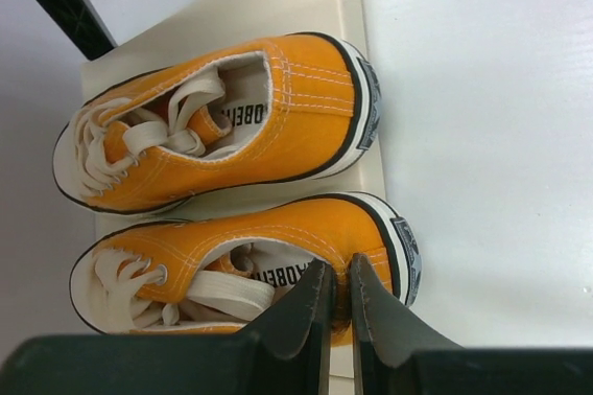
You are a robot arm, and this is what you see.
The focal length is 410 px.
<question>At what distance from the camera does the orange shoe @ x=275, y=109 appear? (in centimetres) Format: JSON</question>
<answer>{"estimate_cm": 13.4}</answer>
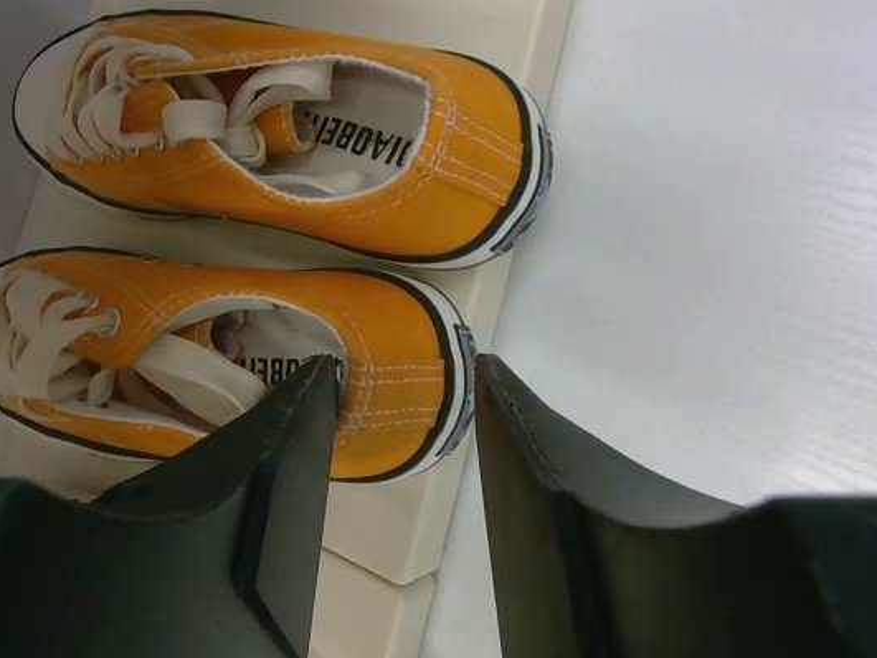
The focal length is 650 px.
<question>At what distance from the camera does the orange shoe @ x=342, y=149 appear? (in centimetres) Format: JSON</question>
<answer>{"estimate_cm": 22.1}</answer>
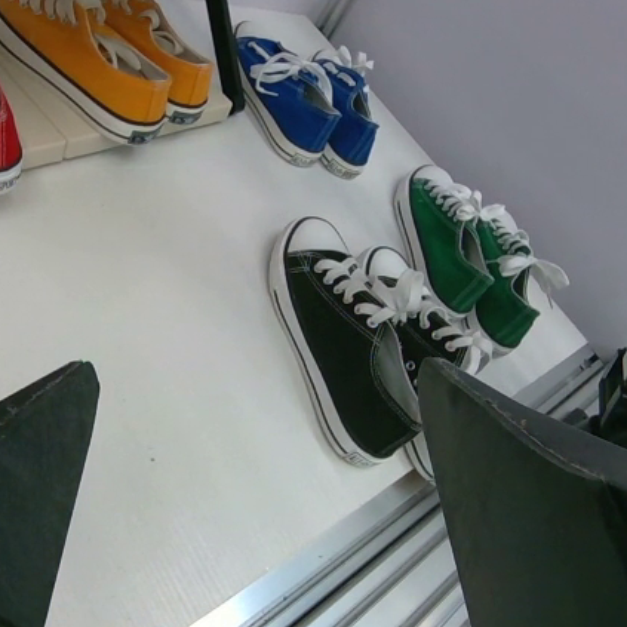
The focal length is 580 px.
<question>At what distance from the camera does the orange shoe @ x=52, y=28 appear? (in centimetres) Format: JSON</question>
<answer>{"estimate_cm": 52.7}</answer>
